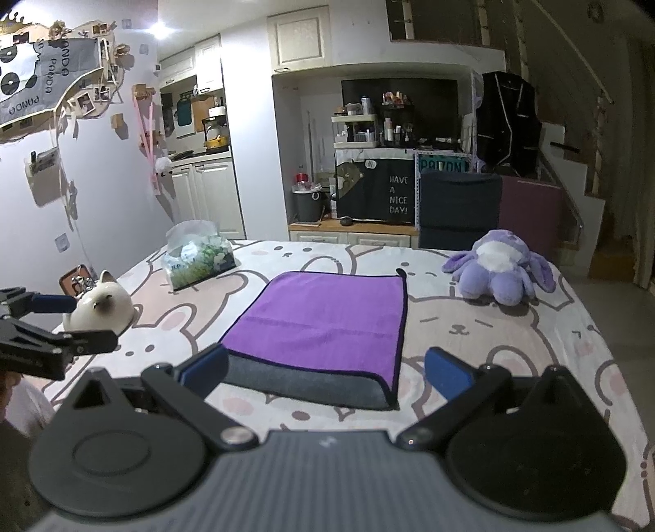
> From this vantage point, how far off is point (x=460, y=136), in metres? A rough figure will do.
2.13 metres
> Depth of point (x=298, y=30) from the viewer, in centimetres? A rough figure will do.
165 centimetres
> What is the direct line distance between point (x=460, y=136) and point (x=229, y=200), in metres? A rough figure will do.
2.08 metres
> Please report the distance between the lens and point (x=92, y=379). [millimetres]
69 millimetres
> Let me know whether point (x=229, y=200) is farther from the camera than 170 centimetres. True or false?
true
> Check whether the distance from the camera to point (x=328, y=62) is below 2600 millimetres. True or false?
true
